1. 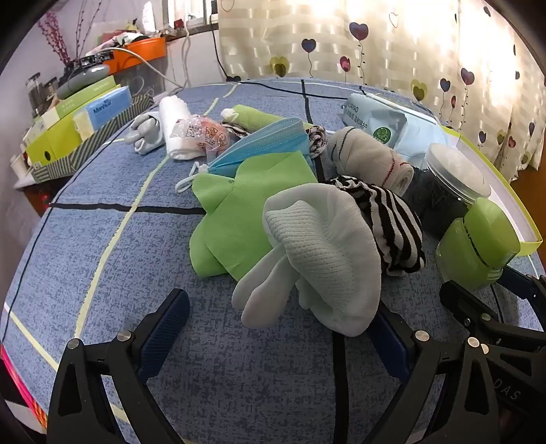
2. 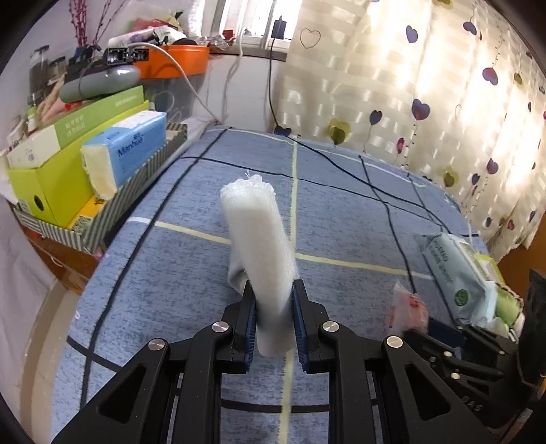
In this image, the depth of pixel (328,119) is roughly 449 mm.
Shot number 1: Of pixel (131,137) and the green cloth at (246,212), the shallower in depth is the green cloth at (246,212).
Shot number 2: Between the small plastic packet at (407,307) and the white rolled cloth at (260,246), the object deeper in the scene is the small plastic packet.
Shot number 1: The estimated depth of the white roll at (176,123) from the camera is 158 mm.
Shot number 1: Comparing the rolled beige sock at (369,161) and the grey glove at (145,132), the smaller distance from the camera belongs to the rolled beige sock.
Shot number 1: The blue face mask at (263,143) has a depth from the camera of 144 mm.
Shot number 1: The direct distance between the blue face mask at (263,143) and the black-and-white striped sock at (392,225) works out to 105 mm.
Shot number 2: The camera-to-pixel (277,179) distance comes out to 317 mm.
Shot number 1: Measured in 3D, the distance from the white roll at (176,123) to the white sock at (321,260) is 172 mm.
